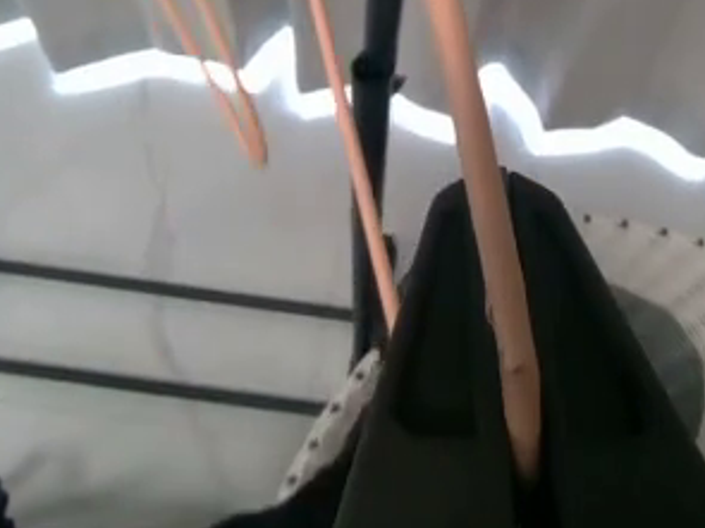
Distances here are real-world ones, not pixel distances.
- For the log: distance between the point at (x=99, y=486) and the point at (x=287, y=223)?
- approximately 45.0cm
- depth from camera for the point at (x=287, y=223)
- approximately 120.9cm
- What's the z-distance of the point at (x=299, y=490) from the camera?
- approximately 65.8cm
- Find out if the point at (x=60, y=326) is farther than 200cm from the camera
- no
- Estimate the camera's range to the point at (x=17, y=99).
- approximately 126.2cm
